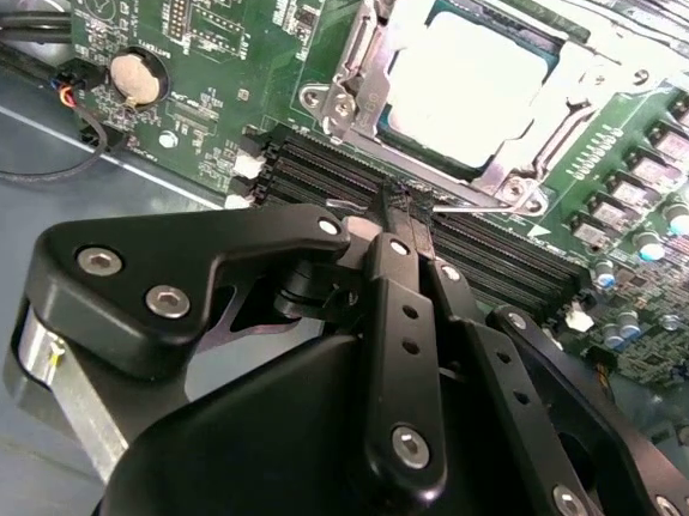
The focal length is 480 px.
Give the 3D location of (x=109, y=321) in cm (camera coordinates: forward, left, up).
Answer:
(6.6, 3.2, -0.9)

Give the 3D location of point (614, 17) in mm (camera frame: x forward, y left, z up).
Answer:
(134, -79, 70)

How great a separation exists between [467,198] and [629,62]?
69 millimetres

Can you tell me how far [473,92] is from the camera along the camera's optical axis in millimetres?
152

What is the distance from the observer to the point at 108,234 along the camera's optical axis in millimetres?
78

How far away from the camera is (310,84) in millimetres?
172

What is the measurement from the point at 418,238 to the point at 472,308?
3.0 centimetres

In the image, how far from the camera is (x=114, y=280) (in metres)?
0.071

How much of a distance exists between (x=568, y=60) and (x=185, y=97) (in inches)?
5.52

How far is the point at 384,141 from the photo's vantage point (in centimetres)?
17.4

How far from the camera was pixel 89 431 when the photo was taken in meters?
0.067

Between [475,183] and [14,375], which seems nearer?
[14,375]

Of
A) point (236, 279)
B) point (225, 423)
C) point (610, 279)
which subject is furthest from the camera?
point (610, 279)

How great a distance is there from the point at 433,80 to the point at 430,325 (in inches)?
3.69

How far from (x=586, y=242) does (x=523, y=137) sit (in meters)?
0.057

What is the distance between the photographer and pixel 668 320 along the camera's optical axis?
7.80 inches

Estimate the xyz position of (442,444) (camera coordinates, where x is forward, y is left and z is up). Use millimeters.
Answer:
(66, -14, -26)

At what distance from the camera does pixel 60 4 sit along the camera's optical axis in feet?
0.632

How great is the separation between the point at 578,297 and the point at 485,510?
5.56 inches

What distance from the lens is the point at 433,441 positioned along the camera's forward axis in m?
0.066

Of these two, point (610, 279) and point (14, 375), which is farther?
point (610, 279)

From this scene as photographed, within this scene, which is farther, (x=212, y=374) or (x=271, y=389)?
(x=212, y=374)

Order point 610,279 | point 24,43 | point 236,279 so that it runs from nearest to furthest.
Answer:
1. point 236,279
2. point 610,279
3. point 24,43
